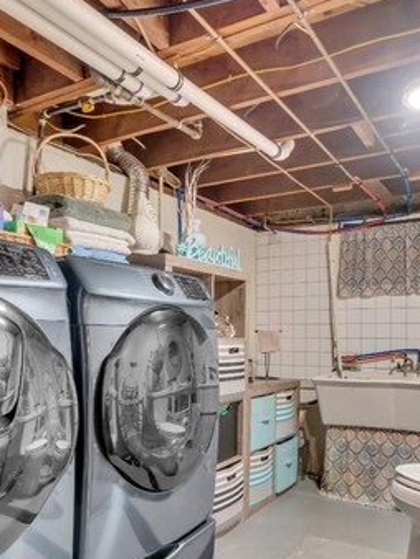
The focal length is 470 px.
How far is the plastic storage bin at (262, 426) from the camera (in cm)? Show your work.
Endpoints: (263, 396), (263, 448)
Real size ≈ 34.3 cm
Size in the image = 448 - 396 = 52 px
Depth = focal length · real size / size in the image = 470 · 34.3 / 52 = 310.0 cm
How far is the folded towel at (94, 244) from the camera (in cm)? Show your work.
Endpoints: (65, 236), (130, 246)
Real size ≈ 30.8 cm
Size in the image = √((130 - 65)² + (246 - 236)²) = 66 px
Depth = focal length · real size / size in the image = 470 · 30.8 / 66 = 219.3 cm
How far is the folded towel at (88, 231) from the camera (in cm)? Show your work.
Endpoints: (52, 224), (130, 233)
Real size ≈ 36.0 cm
Size in the image = √((130 - 52)² + (233 - 224)²) = 79 px
Depth = focal length · real size / size in the image = 470 · 36.0 / 79 = 214.2 cm
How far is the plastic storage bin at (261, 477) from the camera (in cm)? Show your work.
Endpoints: (260, 450), (260, 503)
Real size ≈ 35.3 cm
Size in the image = 503 - 450 = 53 px
Depth = focal length · real size / size in the image = 470 · 35.3 / 53 = 313.0 cm
